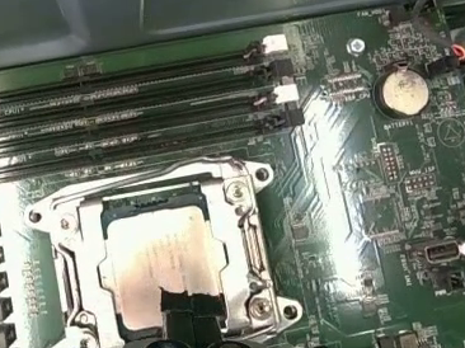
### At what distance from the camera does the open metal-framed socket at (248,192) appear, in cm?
20.6 centimeters

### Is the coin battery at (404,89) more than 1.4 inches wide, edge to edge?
no

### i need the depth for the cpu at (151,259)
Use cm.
19.8 centimeters

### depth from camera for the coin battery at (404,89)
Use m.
0.213 meters

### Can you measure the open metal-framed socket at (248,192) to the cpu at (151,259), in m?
0.047 meters

